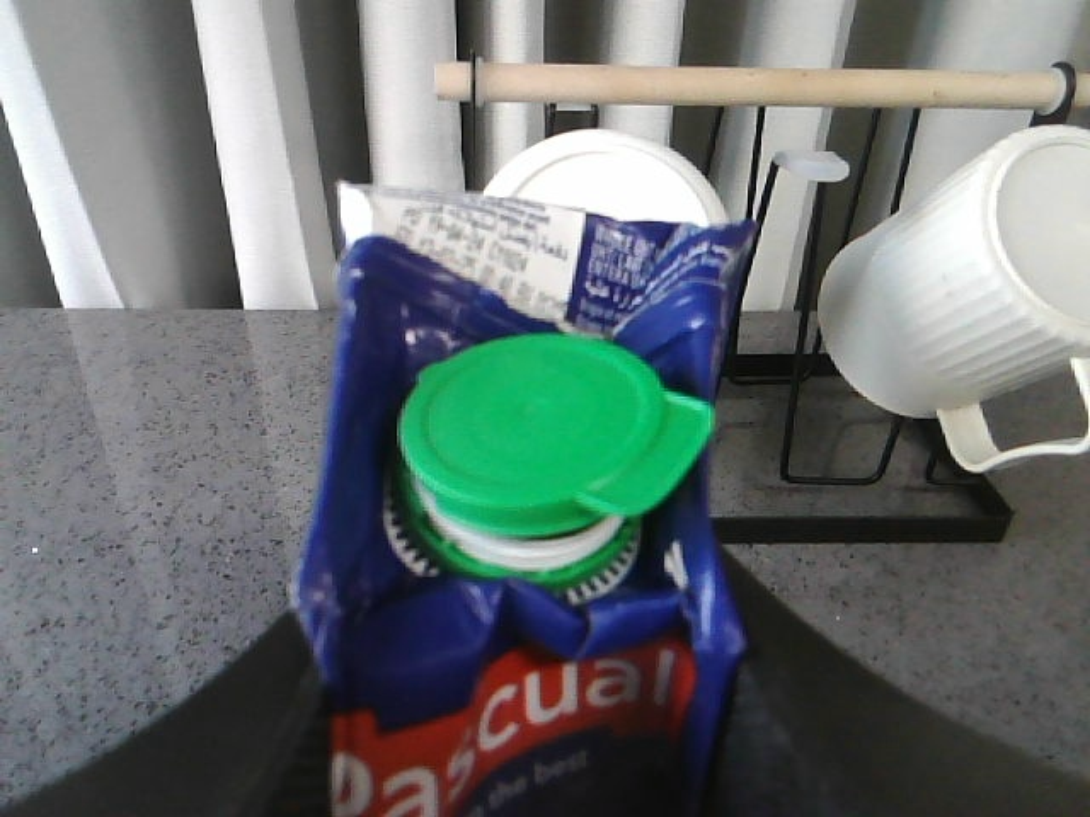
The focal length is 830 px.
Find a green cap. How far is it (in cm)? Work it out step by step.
Pixel: (535, 434)
Edges: (407, 463), (697, 399)
Size in the image = √((697 - 407)² + (463 - 399)²) = 297 px
True size ≈ 3.2 cm
Depth = focal length × true size / size in the image = 830 × 3.2 / 297 = 8.9 cm
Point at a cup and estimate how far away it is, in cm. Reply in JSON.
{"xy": [951, 307], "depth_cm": 27.3}
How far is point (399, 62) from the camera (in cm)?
43.4
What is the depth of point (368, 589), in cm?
8.5
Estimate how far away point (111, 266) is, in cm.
48.2
